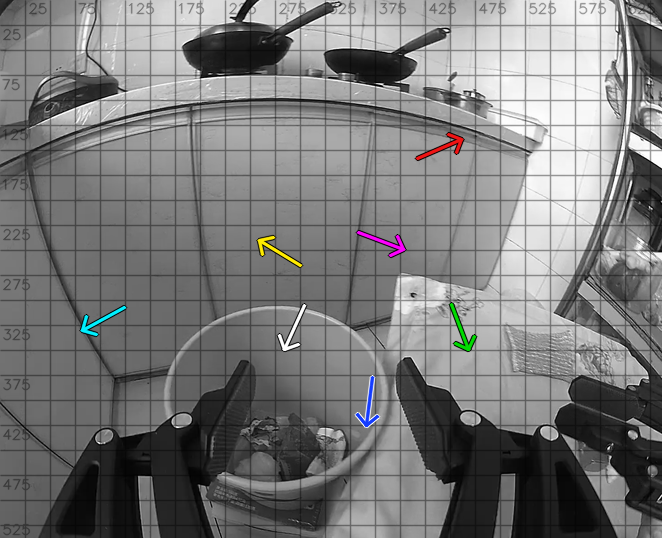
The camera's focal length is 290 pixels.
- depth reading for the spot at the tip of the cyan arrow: 518 mm
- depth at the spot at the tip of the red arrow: 728 mm
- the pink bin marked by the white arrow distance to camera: 374 mm
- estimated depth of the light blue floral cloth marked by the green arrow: 326 mm
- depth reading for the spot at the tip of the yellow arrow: 648 mm
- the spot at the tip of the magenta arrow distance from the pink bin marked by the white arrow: 587 mm
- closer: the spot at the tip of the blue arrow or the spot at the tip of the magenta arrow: the spot at the tip of the blue arrow
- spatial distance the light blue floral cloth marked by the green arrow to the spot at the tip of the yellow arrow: 499 mm
